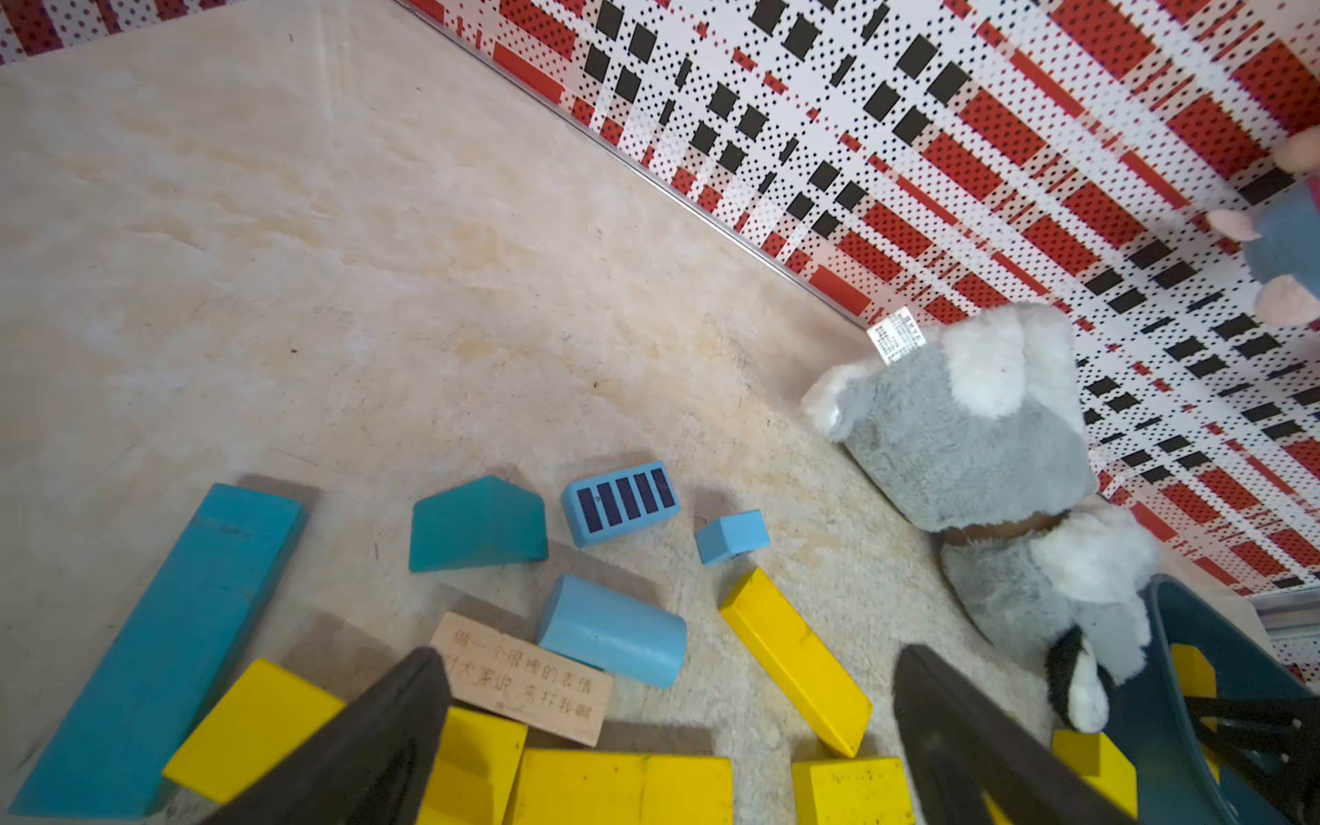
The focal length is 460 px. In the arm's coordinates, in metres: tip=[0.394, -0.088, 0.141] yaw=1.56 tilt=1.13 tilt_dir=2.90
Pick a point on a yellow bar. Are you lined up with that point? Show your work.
Yellow bar: pixel (796, 662)
Spot straight below the gripper: (537, 708)
Gap right in the picture ≈ 0.130 m
Gap up in the picture ≈ 0.022 m
Picture right, in the arm's axes = (cos(yaw), sin(yaw)) = (cos(1.56), sin(1.56)) = (0.011, 1.000)
Picture up, in the arm's axes = (-sin(yaw), cos(yaw)) = (-1.000, 0.011)
Move = gap right * picture right + gap up * picture up = 0.130 * (0.011, 1.000) + 0.022 * (-1.000, 0.011) = (-0.021, 0.130) m
New position = tip + move = (0.394, -0.088) + (-0.021, 0.130) = (0.373, 0.042) m
Distance to move = sqrt((-0.021)^2 + 0.130^2) = 0.132 m
Lined up (within 0.02 m)? 0.132 >= 0.02, so no
